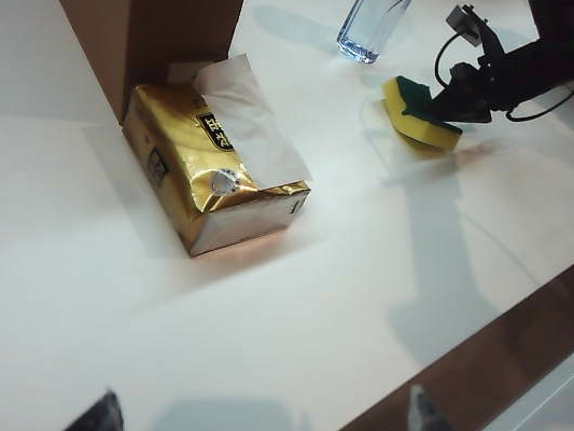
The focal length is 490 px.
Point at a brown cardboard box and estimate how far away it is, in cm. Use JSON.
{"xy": [143, 14], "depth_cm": 35.4}
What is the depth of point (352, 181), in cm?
51.1
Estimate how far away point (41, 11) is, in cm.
47.9
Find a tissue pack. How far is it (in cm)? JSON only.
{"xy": [218, 208], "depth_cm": 35.2}
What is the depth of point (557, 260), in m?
0.57
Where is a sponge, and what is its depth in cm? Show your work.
Position in the image: (406, 98)
Opposite edges: (390, 80), (443, 149)
Span in pixels = sqrt((443 - 390)^2 + (149 - 80)^2) = 87 px
True span ≈ 10.6 cm
Depth = focal length * true span / span in pixels = 490 * 10.6 / 87 = 59.7 cm
